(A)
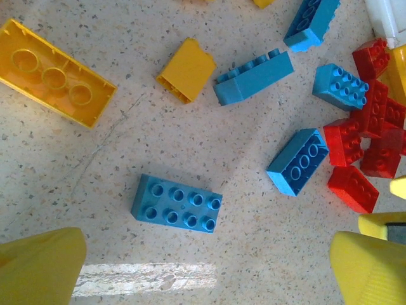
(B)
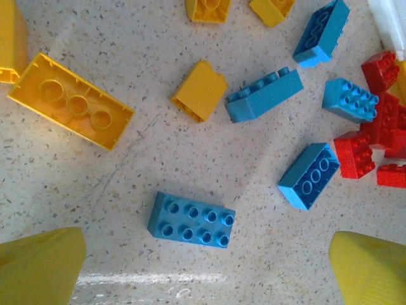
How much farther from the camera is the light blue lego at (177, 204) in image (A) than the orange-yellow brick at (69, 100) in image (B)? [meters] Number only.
0.031

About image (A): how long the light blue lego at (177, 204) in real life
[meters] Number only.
0.066

